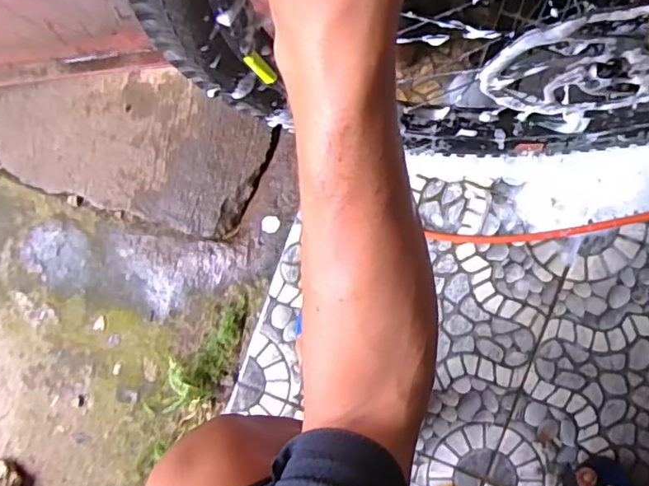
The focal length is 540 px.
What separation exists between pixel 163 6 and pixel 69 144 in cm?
61.9

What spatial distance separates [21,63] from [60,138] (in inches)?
4.53

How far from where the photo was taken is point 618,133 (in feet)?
2.149

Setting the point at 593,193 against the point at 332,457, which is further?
the point at 593,193

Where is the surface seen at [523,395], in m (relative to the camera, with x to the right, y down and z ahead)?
(0.288, 0.221, 0.731)

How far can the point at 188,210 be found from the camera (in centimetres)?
87.9

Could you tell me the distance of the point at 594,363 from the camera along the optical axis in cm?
71.0

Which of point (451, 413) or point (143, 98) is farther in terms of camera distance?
point (143, 98)

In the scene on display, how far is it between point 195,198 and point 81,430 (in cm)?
42.1

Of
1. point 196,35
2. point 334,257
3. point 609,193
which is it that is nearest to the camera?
point 334,257

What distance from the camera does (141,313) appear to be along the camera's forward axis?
899mm

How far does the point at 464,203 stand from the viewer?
76.3 centimetres

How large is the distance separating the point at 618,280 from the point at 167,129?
2.330 feet

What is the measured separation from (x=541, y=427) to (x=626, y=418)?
119 mm

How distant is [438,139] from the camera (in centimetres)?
68.9

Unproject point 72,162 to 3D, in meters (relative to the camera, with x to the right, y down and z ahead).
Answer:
(-0.387, -0.122, 0.916)

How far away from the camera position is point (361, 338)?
0.293 m

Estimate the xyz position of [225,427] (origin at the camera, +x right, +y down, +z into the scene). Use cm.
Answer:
(-6.6, 12.7, 37.1)

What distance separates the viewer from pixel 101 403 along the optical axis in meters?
0.903

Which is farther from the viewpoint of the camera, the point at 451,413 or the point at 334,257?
the point at 451,413

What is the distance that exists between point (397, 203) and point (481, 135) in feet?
1.570

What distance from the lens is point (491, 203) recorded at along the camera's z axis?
755 mm

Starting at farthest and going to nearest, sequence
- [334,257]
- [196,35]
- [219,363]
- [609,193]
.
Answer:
[219,363] → [609,193] → [196,35] → [334,257]
